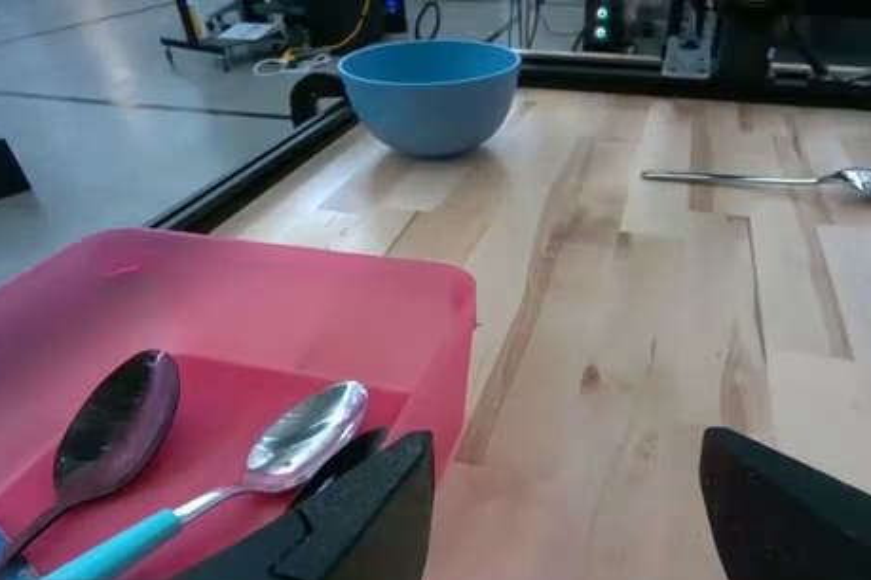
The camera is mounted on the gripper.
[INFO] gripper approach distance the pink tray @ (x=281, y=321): 0.177 m.
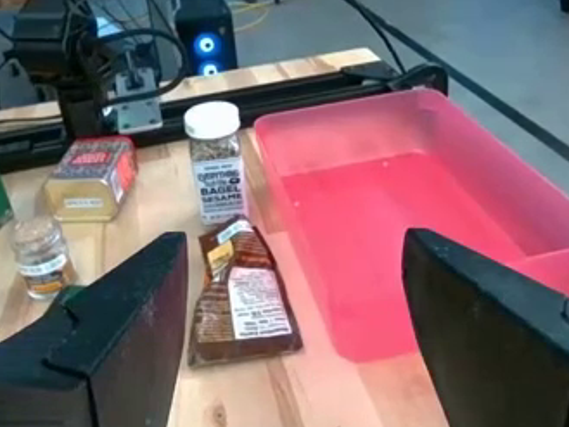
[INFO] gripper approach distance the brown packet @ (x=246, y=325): 0.248 m.
